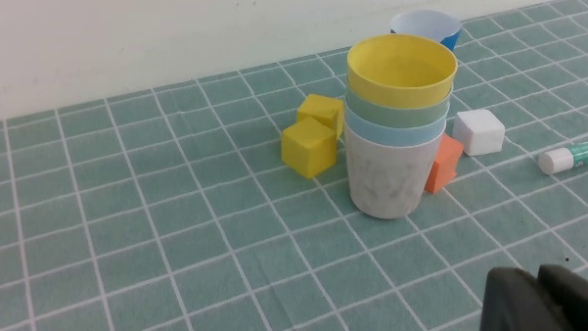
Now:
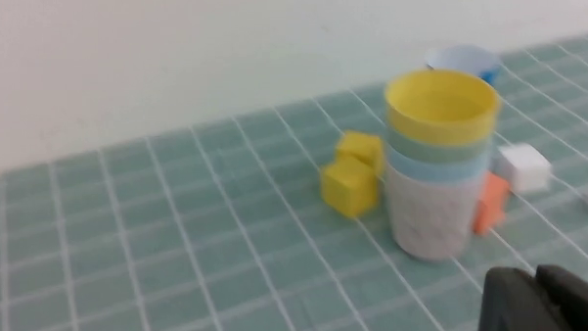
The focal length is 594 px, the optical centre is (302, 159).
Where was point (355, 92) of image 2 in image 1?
[320, 56]
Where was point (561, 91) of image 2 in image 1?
[521, 58]
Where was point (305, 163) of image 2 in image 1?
[266, 124]
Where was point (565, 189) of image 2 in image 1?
[519, 152]
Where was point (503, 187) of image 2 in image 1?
[459, 150]
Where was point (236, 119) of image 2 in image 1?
[198, 81]
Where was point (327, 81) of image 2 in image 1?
[291, 44]
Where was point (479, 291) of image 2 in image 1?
[431, 249]
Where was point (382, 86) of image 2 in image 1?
[346, 50]
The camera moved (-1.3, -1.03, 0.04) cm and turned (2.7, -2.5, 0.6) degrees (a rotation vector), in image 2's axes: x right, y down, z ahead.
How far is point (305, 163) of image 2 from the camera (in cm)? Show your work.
Same point in image 1: (266, 124)
Lens distortion: small
With the camera's turn undone = (266, 124) rotated by (-2.7, 2.5, -0.6) degrees = (292, 152)
Disparity in x = 292 - 305 = -13 px
Pixels from centre = 292 - 302 = -10 px
Depth = (focal length * move right - pixels from centre * move ahead) / disparity = (594 * (-1.3) - (-10) * 0.04) / (-13) = (-772.2 - (-0.4)) / (-13) = -771.8 / (-13) = 59.4 cm
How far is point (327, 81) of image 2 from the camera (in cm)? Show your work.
Same point in image 1: (291, 44)
Lens distortion: small
With the camera's turn undone = (291, 44) rotated by (-2.7, 2.5, -0.6) degrees = (316, 73)
Disparity in x = 316 - 327 = -11 px
Pixels from centre = 316 - 302 = 14 px
Depth = (focal length * move right - pixels from centre * move ahead) / disparity = (594 * (-1.3) - 14 * 0.04) / (-11) = (-772.2 - 0.56) / (-11) = -772.76 / (-11) = 70.3 cm
